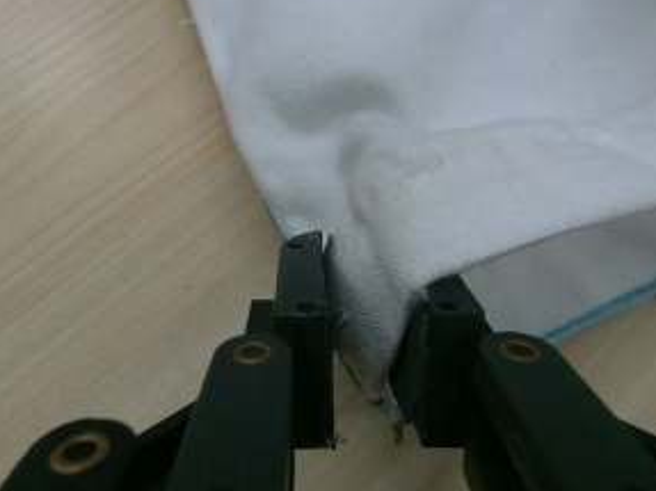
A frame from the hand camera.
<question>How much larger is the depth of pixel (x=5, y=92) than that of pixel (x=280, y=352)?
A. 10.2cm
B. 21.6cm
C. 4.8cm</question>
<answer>A</answer>
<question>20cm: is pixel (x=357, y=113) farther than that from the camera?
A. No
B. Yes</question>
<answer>A</answer>
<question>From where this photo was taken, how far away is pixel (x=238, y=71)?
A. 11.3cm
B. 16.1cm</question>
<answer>B</answer>
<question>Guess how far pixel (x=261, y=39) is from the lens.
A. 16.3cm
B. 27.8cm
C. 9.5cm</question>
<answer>A</answer>
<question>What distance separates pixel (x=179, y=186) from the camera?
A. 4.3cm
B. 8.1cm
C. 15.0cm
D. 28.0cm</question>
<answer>C</answer>
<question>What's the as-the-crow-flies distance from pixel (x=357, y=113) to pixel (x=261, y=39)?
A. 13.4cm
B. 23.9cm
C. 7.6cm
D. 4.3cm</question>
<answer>D</answer>
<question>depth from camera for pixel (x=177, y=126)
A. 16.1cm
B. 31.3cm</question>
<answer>A</answer>
